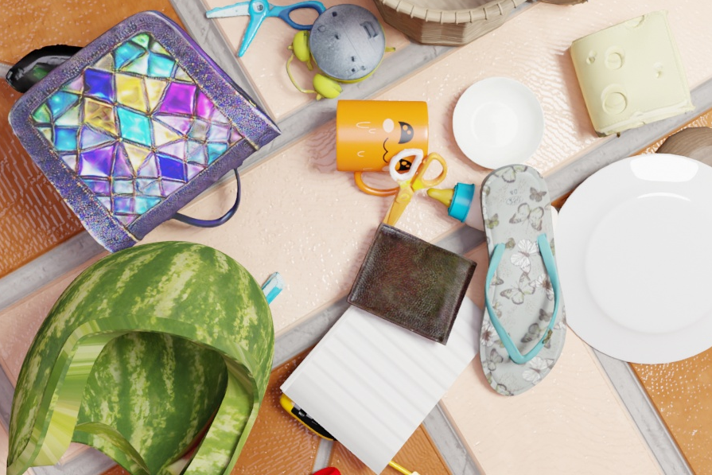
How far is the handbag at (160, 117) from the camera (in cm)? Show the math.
Edge pixels: (36, 50), (171, 219)
True size ≈ 22.2 cm
Size in pixels = √((171 - 36)² + (219 - 50)²) = 216 px
Focal length ≈ 730 px
Depth = focal length · true size / size in pixels = 730 · 22.2 / 216 = 75.0 cm
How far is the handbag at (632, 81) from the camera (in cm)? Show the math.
Edge pixels: (615, 25), (646, 124)
True size ≈ 11.5 cm
Size in pixels = √((646 - 615)² + (124 - 25)²) = 104 px
Depth = focal length · true size / size in pixels = 730 · 11.5 / 104 = 80.7 cm
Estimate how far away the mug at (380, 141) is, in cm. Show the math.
Edge pixels: (382, 100), (382, 196)
True size ≈ 10.6 cm
Size in pixels = 196 - 100 = 96 px
Depth = focal length · true size / size in pixels = 730 · 10.6 / 96 = 80.6 cm
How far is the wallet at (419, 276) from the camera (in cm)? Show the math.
Edge pixels: (361, 264), (460, 307)
True size ≈ 11.9 cm
Size in pixels = √((460 - 361)² + (307 - 264)²) = 108 px
Depth = focal length · true size / size in pixels = 730 · 11.9 / 108 = 80.4 cm
